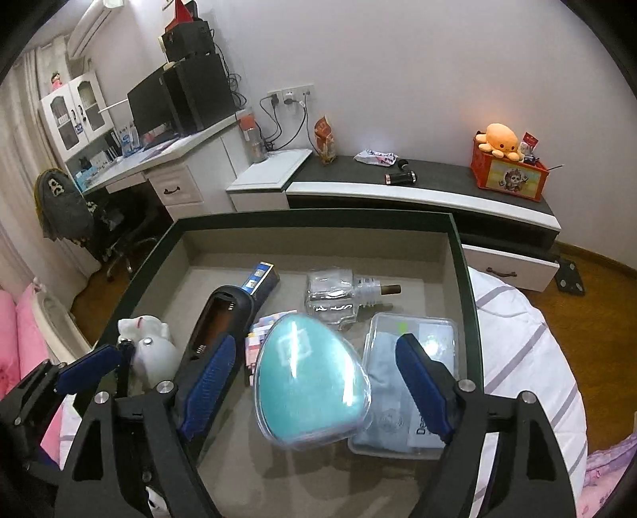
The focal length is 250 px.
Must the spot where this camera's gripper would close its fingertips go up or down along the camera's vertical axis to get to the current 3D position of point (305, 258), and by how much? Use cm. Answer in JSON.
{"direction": "up", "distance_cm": 5.0}

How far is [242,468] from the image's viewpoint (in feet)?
0.404

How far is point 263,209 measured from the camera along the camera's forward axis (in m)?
1.073

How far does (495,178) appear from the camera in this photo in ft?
2.381

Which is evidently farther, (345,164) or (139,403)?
(345,164)

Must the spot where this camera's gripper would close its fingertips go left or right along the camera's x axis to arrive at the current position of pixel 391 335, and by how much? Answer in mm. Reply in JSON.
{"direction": "right", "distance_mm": 47}

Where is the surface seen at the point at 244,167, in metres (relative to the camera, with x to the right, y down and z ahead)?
(-0.354, -0.538, 1.133)

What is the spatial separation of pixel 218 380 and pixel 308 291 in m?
0.110

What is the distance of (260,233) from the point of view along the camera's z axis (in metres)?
0.232

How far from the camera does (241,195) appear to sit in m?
1.049

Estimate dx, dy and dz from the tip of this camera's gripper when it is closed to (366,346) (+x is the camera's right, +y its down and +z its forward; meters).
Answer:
(0.031, 0.008, 0.015)

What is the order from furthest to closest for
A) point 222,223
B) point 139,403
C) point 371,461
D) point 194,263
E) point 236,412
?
point 194,263 > point 222,223 > point 236,412 > point 371,461 > point 139,403

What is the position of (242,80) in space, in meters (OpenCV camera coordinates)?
(-0.367, -0.987, 0.934)

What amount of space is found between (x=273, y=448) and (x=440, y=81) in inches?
47.42

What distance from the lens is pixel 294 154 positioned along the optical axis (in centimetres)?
114.3

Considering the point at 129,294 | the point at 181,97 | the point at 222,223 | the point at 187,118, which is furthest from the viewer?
the point at 187,118

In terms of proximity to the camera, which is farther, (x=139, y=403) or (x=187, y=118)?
(x=187, y=118)

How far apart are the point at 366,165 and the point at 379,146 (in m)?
0.151

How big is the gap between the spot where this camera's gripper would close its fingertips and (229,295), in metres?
0.080

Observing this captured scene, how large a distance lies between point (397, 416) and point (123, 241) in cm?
199.8

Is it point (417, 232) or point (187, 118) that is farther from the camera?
point (187, 118)

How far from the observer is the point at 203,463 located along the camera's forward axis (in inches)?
4.93

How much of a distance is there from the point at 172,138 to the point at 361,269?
1302 millimetres

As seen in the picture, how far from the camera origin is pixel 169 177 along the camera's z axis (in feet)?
2.841

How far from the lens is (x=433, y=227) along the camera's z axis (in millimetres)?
182

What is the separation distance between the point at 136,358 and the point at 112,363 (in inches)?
1.00

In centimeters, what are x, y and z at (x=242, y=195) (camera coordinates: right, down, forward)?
(-32.2, -35.2, 104.0)
